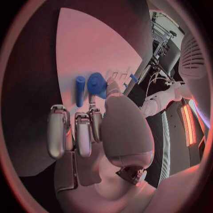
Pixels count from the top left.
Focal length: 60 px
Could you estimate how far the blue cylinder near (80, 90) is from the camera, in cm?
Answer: 9 cm
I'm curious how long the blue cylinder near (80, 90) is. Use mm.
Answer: 47 mm
